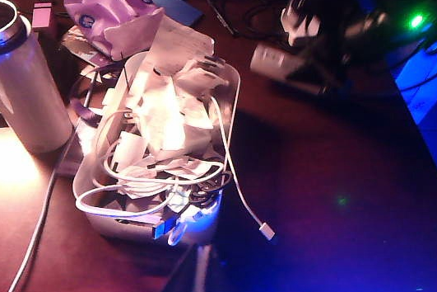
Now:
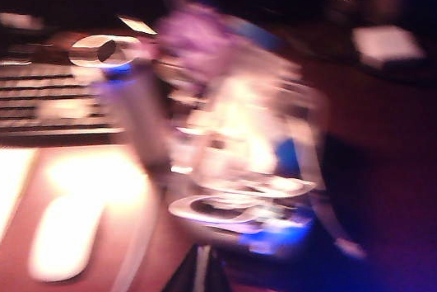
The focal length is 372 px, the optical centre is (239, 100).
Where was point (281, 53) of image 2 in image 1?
[199, 27]
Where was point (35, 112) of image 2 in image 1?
out of view
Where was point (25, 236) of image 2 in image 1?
out of view
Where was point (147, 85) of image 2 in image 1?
[38, 59]
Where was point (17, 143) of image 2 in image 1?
out of view
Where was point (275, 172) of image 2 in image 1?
[190, 155]
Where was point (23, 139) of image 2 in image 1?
out of view
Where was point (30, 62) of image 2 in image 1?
out of view
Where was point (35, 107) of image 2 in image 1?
out of view
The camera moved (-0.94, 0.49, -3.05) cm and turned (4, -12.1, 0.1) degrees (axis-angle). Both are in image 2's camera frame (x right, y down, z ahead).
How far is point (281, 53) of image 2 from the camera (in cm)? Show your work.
In image 1: (199, 27)
Lens distortion: small
With the camera's turn undone = (199, 27) rotated by (-4, 12.1, -0.1) degrees = (278, 54)
Disparity in x = 278 - 281 = -3 px, too small to triangulate
Depth by eye ≈ 70.6 cm
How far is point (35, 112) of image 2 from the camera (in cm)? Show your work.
In image 1: out of view, so can't triangulate
Depth by eye ≈ 61.2 cm
